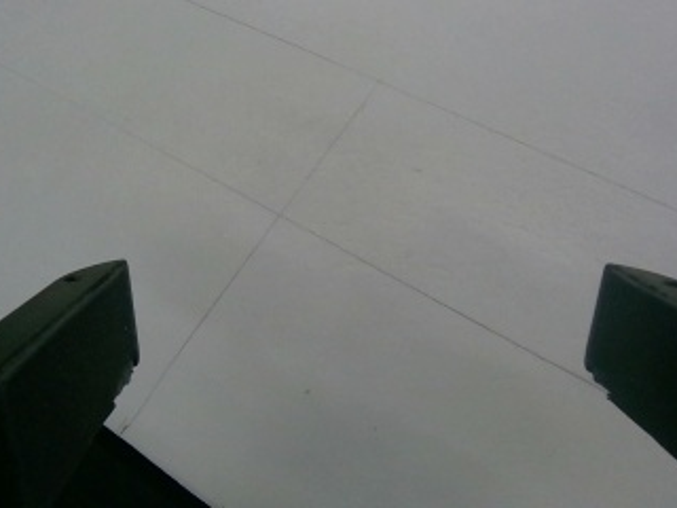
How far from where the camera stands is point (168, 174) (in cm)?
21.5

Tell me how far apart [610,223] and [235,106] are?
0.604ft

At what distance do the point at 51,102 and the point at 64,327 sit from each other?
21.6 cm

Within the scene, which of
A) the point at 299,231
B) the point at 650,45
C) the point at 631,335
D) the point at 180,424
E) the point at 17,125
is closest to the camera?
the point at 631,335

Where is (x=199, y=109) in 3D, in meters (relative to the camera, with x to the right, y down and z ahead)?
(-0.071, -0.074, 0.231)

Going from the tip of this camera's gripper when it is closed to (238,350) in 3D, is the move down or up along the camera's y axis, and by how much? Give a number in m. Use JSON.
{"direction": "down", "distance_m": 0.030}

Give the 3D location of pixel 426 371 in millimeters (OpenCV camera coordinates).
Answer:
(34, 46, 180)

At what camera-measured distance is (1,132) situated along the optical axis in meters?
0.22

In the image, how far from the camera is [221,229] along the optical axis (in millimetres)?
203

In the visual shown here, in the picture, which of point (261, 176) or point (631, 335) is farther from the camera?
point (261, 176)

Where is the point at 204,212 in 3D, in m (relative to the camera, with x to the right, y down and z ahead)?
(-0.061, -0.019, 0.207)

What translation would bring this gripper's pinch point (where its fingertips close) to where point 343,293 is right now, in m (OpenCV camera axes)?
(-0.001, 0.008, 0.080)

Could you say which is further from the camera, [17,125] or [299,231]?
[17,125]

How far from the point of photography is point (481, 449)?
0.555 feet

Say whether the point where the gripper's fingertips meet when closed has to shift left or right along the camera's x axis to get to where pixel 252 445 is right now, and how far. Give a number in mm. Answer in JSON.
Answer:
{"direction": "left", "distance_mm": 35}

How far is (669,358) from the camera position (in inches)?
2.98

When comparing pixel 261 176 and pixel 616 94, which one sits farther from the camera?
pixel 616 94

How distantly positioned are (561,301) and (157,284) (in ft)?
0.56

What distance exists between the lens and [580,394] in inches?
7.00

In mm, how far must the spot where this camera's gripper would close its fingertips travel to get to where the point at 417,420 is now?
85

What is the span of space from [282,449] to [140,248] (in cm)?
10.5

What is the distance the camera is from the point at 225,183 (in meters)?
0.21

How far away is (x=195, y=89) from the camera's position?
23.6 cm

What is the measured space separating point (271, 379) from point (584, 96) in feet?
0.68

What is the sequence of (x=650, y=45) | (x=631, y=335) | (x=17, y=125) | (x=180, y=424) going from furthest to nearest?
(x=650, y=45) > (x=17, y=125) > (x=180, y=424) > (x=631, y=335)

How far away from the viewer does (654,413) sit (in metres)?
0.08

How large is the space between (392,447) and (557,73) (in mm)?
203
